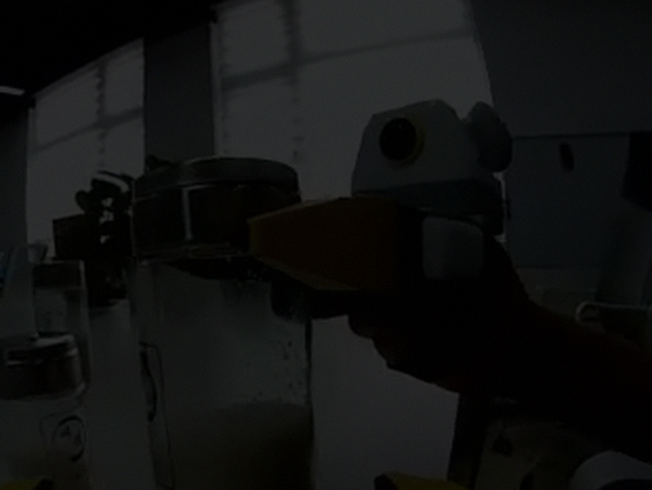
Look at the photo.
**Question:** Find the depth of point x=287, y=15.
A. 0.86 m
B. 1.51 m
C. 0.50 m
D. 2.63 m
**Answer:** D.

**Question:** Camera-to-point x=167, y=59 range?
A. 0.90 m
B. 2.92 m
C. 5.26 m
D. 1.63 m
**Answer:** B.

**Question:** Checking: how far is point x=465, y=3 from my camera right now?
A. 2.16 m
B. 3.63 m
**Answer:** A.

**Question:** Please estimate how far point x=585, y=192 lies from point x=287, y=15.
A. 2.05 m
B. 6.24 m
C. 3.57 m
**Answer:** A.

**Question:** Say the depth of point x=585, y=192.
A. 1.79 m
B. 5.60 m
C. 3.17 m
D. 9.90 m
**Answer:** A.

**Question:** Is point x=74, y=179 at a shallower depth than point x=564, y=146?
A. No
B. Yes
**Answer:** A.

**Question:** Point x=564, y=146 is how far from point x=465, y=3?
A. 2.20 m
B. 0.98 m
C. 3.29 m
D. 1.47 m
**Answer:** B.

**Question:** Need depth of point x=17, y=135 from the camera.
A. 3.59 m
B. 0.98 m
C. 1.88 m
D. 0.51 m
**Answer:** A.

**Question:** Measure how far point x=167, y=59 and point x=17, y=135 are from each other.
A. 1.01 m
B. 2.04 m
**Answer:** B.

